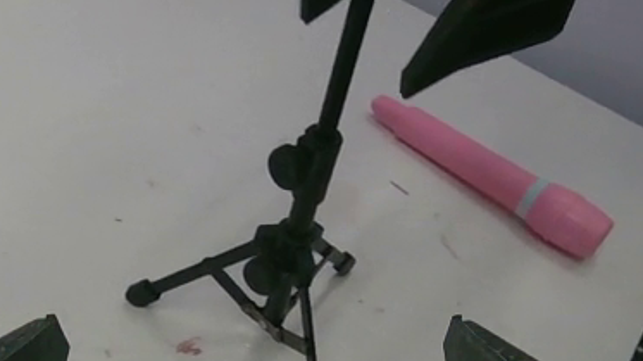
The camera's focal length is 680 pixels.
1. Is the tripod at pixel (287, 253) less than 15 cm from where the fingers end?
nope
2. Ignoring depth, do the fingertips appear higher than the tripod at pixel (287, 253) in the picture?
nope
